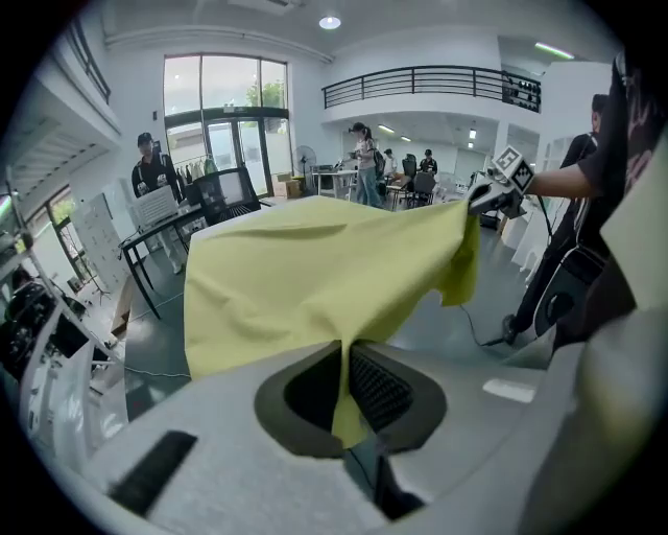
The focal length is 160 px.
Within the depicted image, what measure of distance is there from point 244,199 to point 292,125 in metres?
4.464

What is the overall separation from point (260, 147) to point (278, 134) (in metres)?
0.751

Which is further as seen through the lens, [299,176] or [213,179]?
[299,176]

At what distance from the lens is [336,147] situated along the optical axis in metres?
5.273

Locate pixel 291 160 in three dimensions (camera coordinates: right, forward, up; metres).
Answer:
(-1.550, 4.472, 3.376)

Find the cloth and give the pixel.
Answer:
(312, 273)

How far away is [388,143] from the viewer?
19.526ft

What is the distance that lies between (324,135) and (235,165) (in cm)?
322.3

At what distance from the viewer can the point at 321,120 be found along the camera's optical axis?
4.286m

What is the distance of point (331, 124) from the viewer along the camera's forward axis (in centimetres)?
462.2

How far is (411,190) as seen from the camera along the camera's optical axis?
3.106 meters

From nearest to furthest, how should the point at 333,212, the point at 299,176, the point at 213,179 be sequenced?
the point at 333,212 < the point at 213,179 < the point at 299,176

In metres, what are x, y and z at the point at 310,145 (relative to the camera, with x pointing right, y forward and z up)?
(-0.958, 4.460, 3.921)

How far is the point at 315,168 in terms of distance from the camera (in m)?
4.481

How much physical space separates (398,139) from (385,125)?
1.666 metres

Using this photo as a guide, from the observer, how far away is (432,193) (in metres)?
2.883

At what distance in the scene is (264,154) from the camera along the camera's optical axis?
12.257ft

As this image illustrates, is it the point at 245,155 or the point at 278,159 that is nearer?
the point at 245,155
